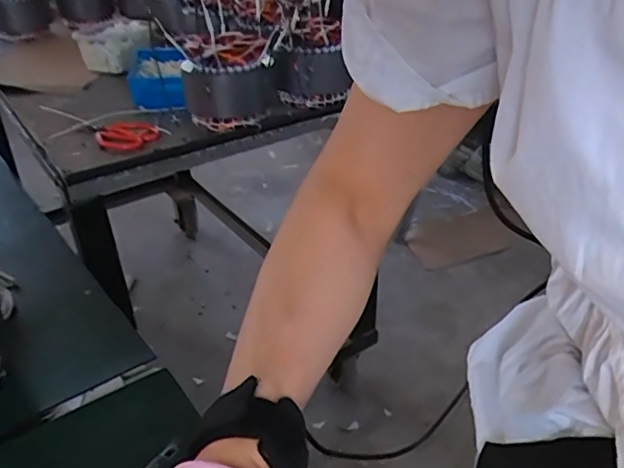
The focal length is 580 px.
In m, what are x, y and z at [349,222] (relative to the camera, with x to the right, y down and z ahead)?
(0.023, -0.007, 0.364)

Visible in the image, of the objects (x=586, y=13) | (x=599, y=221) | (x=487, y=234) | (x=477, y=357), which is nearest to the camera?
(x=586, y=13)

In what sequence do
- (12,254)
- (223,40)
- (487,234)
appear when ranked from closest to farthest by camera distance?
(12,254) → (223,40) → (487,234)

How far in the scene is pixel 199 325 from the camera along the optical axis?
175.5cm

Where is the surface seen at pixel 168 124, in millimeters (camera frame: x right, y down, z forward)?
(-237, -180, 967)

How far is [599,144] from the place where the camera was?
0.197m

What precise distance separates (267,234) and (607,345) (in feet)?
6.526

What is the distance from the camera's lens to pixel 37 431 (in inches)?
21.39

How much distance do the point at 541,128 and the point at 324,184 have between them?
0.185 meters

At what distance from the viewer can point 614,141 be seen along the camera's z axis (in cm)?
19.4

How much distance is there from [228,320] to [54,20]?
45.30 inches

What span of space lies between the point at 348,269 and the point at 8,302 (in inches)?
19.46

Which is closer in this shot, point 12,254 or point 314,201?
point 314,201

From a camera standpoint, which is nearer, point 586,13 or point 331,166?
point 586,13

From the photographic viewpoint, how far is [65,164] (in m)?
0.908

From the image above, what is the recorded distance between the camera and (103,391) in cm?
58.9

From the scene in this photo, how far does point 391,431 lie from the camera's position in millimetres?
1473

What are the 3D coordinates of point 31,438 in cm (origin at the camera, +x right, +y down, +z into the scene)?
(-25.3, 18.4, 53.4)

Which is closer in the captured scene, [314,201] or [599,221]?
[599,221]

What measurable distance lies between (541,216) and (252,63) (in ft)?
2.640

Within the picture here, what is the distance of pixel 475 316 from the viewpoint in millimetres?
1862

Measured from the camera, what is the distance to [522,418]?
35.7cm

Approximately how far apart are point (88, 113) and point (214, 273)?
1016mm
